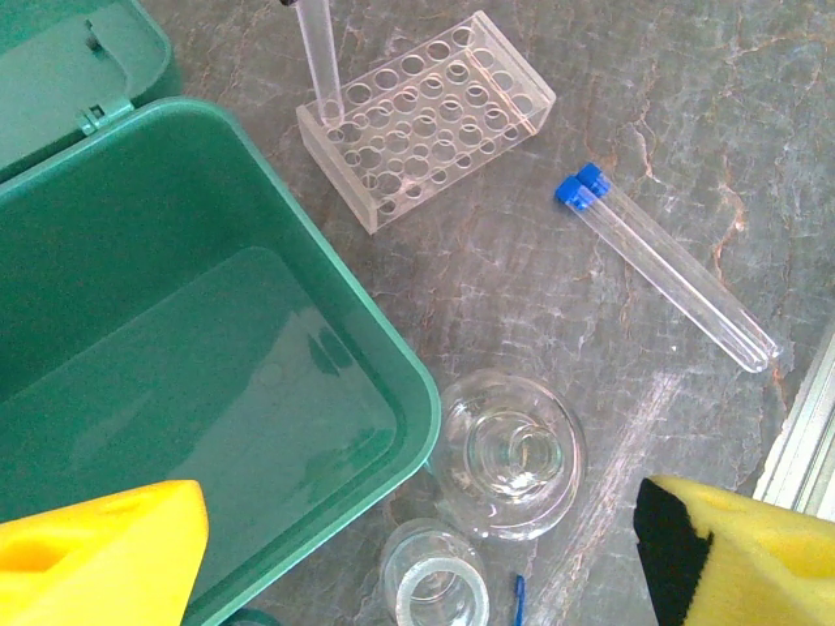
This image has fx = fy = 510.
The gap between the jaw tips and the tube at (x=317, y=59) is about 225 millimetres.
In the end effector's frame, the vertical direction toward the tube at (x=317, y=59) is up.
